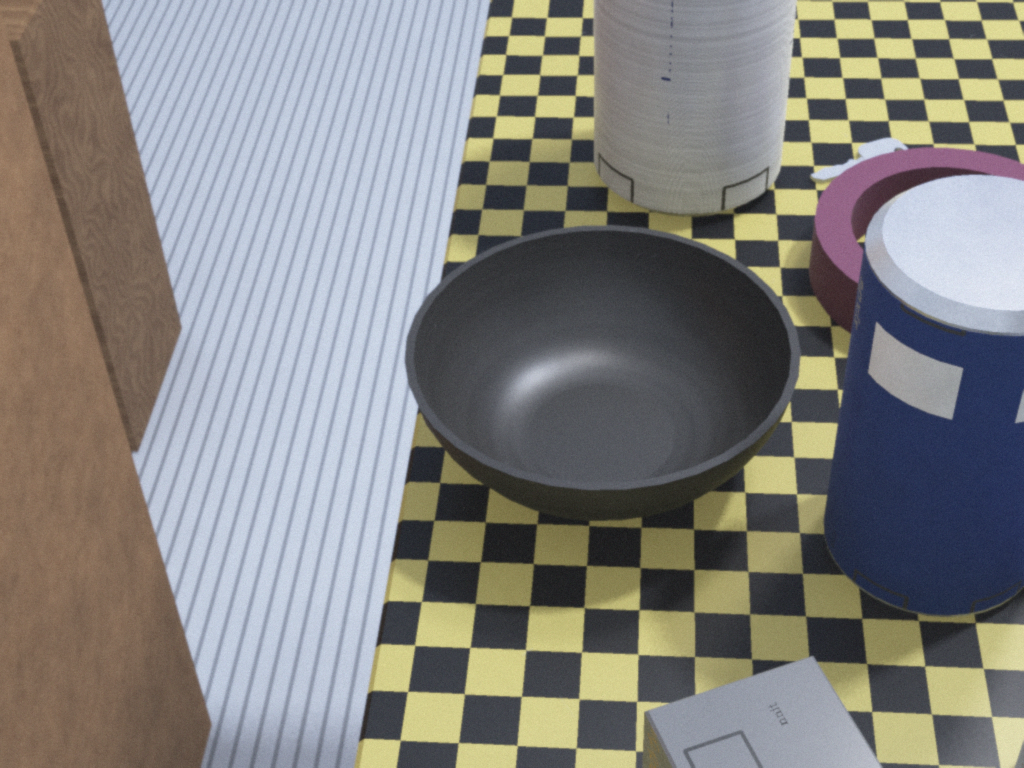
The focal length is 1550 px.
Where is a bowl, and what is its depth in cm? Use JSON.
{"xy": [602, 369], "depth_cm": 55.1}
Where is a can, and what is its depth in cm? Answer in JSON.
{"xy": [935, 403], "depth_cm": 41.1}
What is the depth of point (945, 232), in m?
0.412
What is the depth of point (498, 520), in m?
0.507
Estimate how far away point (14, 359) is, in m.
1.041
